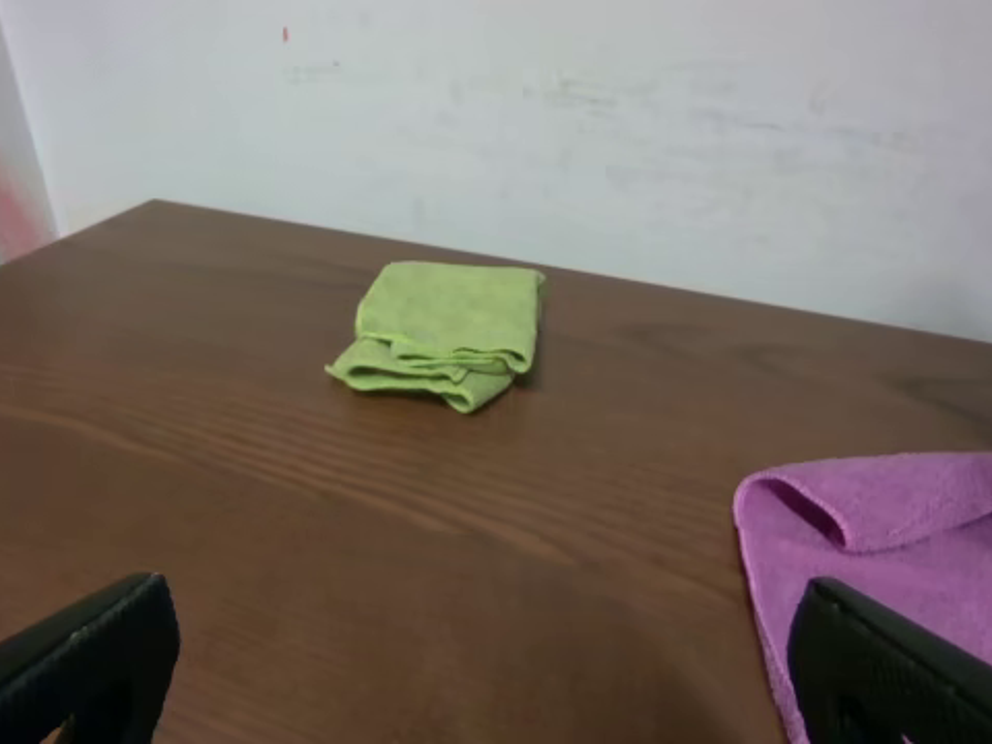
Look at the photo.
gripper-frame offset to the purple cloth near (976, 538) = right: 10.5 inches, down: 6.4 inches, forward: 8.3 inches
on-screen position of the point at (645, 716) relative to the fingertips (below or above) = below
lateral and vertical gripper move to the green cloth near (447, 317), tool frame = left: 0.8 inches, down: 3.6 inches
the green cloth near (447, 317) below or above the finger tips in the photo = above
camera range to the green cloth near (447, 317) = 17.7 inches
